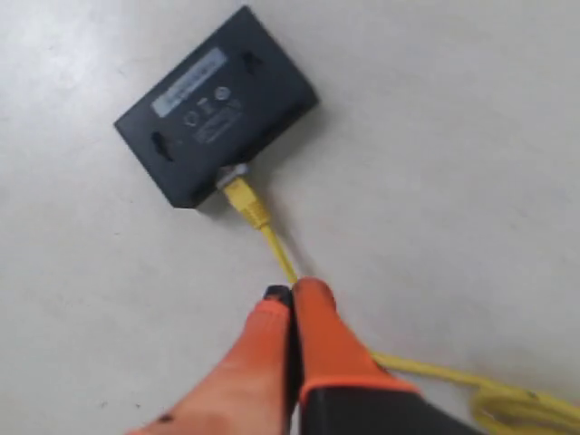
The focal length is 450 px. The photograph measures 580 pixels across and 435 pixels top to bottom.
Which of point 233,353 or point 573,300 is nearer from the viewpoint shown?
point 233,353

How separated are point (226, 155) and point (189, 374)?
11.5 centimetres

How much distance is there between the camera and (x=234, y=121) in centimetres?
20.1

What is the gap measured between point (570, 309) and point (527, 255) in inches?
1.09

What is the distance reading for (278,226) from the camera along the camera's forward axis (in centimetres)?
22.0

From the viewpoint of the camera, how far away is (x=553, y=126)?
0.194 metres

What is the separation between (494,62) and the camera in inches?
7.91

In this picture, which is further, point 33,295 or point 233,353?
point 33,295

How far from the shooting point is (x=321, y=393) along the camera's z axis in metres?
0.068

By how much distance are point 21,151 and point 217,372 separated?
0.231 metres

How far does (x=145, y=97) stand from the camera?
0.694 ft

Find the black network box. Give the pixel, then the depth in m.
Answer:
[216,106], 0.203 m

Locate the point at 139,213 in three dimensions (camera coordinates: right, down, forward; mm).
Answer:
(-79, 8, 236)

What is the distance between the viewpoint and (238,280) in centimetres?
22.4

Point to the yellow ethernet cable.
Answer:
(273, 237)

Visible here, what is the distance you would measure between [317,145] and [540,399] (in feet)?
0.460

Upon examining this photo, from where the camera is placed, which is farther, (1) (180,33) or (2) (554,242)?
(1) (180,33)

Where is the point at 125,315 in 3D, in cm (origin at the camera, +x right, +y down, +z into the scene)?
(-8.6, 6.2, 23.7)

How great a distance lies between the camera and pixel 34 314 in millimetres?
249
